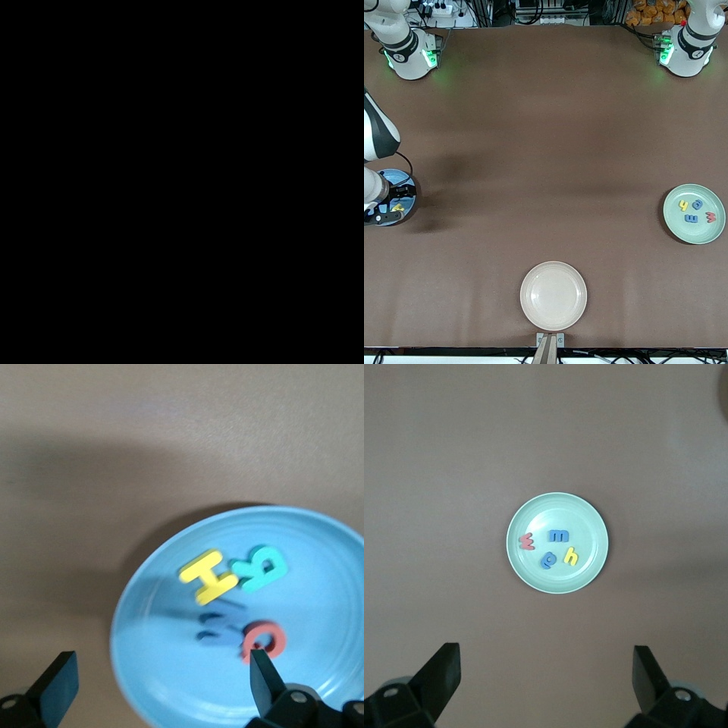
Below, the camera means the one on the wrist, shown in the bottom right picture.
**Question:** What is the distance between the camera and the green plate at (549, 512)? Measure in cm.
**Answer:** I'd say 59 centimeters.

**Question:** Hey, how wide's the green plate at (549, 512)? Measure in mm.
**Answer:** 202 millimeters wide.

